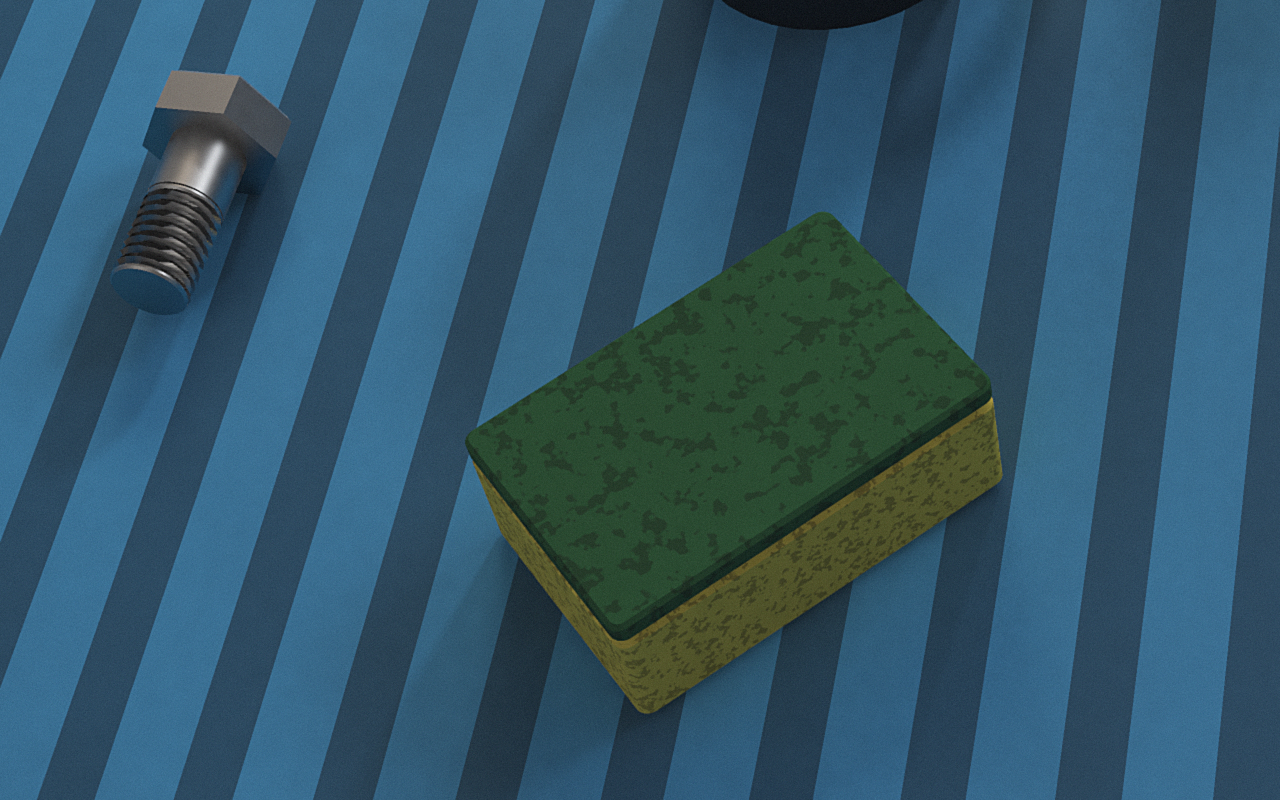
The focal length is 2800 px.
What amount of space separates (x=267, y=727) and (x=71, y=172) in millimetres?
177

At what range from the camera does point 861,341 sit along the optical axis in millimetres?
588

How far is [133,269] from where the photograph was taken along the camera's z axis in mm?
653

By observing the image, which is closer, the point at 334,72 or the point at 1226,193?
the point at 1226,193

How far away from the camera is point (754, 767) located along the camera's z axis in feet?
1.90

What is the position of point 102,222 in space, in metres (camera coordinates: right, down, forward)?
(-0.133, -0.044, 0.696)

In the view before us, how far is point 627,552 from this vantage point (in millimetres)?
568

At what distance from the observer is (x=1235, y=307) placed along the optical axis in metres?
0.62

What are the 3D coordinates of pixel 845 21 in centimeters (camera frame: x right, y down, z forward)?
(5.0, -9.3, 68.8)

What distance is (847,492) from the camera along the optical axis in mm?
572

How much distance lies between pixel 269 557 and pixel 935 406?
0.16m

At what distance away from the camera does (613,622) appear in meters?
0.56

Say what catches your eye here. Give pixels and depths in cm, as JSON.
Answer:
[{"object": "sponge", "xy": [738, 458], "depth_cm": 57.7}]

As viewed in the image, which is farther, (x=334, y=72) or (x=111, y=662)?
(x=334, y=72)

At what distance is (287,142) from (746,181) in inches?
4.68

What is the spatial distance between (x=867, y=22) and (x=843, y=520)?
6.37 inches

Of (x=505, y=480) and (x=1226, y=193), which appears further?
(x=1226, y=193)

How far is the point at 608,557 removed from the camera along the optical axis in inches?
22.38
